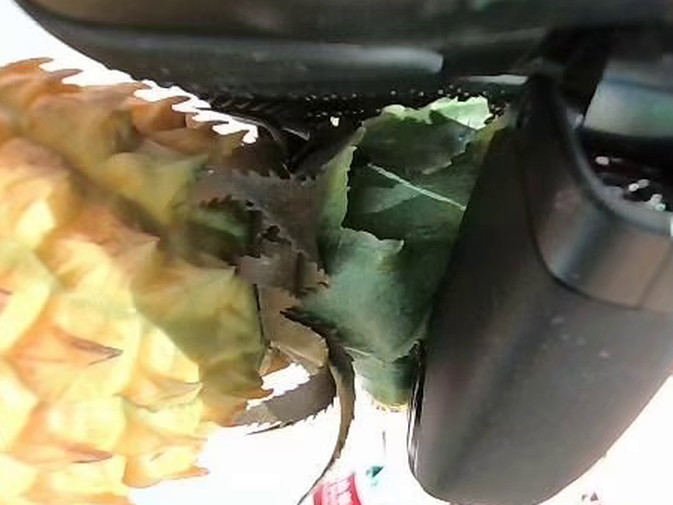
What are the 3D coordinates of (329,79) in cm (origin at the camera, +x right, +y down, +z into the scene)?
(-0.1, -2.3, 6.1)

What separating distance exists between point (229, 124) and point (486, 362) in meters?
0.07

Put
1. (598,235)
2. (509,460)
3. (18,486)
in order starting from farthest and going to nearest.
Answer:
1. (18,486)
2. (509,460)
3. (598,235)

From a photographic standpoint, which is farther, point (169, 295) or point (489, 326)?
point (169, 295)

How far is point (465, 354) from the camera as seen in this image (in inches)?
2.64

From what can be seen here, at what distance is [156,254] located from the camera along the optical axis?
9.4 cm

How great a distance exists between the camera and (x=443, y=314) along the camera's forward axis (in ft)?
0.24

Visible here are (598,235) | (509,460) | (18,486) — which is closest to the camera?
(598,235)

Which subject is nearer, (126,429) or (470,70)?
(470,70)

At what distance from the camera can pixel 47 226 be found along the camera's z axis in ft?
0.31

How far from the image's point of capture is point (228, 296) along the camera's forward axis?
9.6cm

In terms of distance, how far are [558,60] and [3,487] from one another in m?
0.12

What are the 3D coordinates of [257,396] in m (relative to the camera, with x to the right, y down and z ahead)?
(-0.017, 0.031, 0.101)

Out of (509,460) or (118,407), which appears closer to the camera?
(509,460)

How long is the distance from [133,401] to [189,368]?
0.044ft

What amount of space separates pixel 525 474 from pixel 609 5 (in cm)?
7.1

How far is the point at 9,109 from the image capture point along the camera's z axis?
4.00 inches

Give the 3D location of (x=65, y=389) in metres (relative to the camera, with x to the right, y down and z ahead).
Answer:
(-0.051, 0.026, 0.094)

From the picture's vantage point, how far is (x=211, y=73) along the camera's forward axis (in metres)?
0.06

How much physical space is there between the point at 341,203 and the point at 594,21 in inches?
1.73

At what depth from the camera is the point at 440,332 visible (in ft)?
0.24

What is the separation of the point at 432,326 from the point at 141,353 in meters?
0.06

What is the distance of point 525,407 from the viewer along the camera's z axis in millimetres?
63
